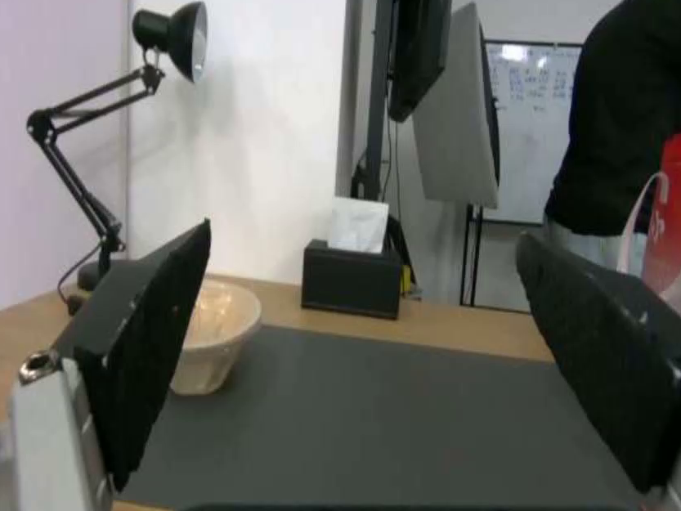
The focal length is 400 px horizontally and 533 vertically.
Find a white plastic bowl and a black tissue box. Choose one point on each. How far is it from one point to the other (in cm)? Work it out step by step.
White plastic bowl: at (226, 313), depth ≈ 58.8 cm
Black tissue box: at (351, 283), depth ≈ 79.2 cm
Difference in the image plane ≈ 19.7 cm
Depth difference = 79.2 - 58.8 = 20.4 cm
Total distance = sqrt(difference in the image plane^2 + depth difference^2) = sqrt(19.7^2 + 20.4^2) = 28.4 cm
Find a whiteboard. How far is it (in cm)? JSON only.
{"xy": [532, 74], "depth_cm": 258.1}
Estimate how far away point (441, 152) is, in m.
2.027
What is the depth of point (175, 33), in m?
0.781
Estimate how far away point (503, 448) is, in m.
0.430
